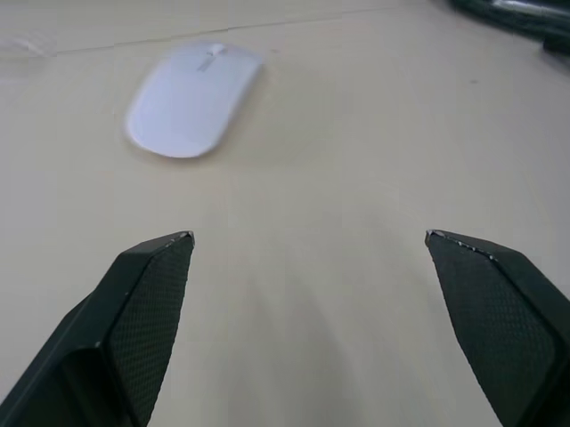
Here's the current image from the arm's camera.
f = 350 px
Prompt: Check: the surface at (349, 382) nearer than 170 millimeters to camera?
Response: Yes.

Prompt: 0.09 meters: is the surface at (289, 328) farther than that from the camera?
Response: Yes.

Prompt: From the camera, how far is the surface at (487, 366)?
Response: 7.3 centimeters.

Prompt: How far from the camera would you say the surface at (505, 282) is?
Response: 6.8 centimeters.

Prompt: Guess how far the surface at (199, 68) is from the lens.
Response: 26.6 centimeters.

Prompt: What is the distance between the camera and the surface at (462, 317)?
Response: 8.3 centimeters.

